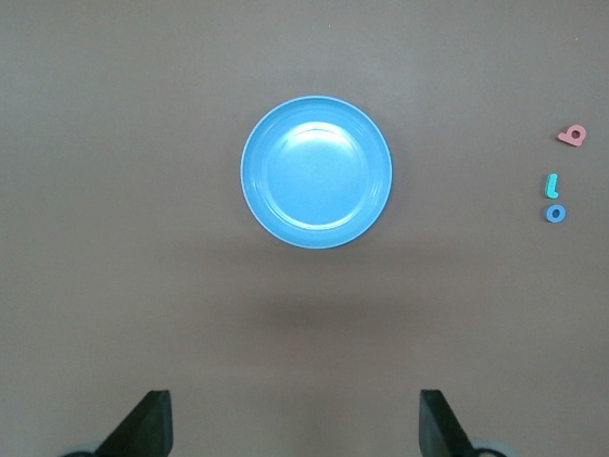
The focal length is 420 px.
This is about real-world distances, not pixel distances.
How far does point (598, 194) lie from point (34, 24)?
0.783 m

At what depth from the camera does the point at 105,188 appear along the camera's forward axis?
1.976ft

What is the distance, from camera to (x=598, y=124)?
529 millimetres

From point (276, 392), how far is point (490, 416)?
32.2 centimetres

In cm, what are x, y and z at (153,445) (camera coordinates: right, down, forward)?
(-4.9, 7.0, 13.5)

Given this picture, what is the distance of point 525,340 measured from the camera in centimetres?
58.3

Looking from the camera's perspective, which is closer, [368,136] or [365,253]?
[368,136]

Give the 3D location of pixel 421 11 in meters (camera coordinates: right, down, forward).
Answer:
(0.148, -0.273, 0.527)

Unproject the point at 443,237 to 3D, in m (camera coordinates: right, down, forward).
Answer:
(0.192, 0.012, 0.571)

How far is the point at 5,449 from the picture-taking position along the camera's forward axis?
0.686m

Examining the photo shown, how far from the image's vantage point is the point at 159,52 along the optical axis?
56.5 cm

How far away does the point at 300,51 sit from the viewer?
0.549 m

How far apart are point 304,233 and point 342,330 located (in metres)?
0.153

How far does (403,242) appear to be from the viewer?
57.7 centimetres

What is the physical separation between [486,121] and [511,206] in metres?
0.120

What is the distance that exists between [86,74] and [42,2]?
0.330 feet

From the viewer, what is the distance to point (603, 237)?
0.551 meters

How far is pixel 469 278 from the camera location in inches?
22.70

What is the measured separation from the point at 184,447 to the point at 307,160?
48.7cm

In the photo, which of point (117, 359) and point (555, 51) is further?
point (117, 359)

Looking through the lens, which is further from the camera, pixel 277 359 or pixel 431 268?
pixel 277 359
